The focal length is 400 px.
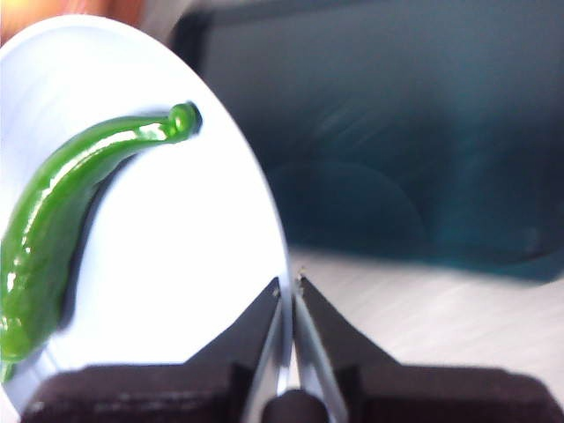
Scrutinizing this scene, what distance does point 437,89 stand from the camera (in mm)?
215

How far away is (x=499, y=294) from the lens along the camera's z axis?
0.196m

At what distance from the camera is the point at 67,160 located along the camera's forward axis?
15.7 centimetres

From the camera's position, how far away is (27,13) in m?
0.312

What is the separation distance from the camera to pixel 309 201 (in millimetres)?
244

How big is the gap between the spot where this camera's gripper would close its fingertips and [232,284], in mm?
32

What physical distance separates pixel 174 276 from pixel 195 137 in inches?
2.22

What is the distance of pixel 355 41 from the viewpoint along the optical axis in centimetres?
23.8

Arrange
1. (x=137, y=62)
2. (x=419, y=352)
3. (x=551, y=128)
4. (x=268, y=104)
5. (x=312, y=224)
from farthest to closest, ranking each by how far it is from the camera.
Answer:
(x=268, y=104)
(x=312, y=224)
(x=419, y=352)
(x=551, y=128)
(x=137, y=62)

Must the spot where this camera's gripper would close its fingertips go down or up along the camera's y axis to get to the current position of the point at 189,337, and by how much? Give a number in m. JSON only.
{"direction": "down", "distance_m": 0.021}

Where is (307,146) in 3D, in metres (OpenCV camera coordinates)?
(0.012, -0.040, 0.247)

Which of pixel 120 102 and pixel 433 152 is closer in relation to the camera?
pixel 120 102

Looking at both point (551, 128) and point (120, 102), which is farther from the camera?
point (551, 128)

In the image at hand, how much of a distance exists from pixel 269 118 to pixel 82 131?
0.420 ft

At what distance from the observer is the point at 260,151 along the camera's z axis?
26.3 cm

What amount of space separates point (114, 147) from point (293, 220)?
4.80 inches

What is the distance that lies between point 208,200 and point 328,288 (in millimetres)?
116

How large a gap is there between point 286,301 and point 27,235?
11.7cm

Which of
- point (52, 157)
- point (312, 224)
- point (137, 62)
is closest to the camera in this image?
point (137, 62)

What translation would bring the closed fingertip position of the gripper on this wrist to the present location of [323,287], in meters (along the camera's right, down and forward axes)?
(0.020, 0.017, 0.115)

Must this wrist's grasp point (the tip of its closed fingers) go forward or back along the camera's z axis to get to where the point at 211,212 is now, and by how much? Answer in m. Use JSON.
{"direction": "forward", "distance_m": 0.024}

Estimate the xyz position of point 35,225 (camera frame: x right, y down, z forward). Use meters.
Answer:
(-0.103, 0.006, 0.162)

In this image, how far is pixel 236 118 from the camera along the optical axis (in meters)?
0.274

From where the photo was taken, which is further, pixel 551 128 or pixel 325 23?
pixel 325 23

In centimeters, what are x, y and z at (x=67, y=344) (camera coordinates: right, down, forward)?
(-10.3, 6.2, 18.5)

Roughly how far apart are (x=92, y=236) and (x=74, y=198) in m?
0.020

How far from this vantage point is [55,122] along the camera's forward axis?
166 mm
